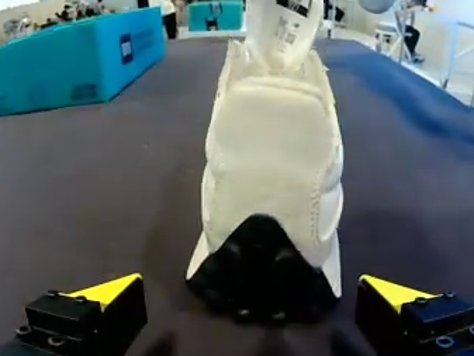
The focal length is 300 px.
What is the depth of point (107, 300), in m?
0.08
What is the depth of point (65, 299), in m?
0.07
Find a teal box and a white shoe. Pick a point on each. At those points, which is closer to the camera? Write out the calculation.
Teal box: at (85, 61), depth: about 39.2 cm
White shoe: at (273, 138), depth: about 11.0 cm
Comparison: 11.0 < 39.2
Answer: white shoe
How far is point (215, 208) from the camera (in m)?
0.12
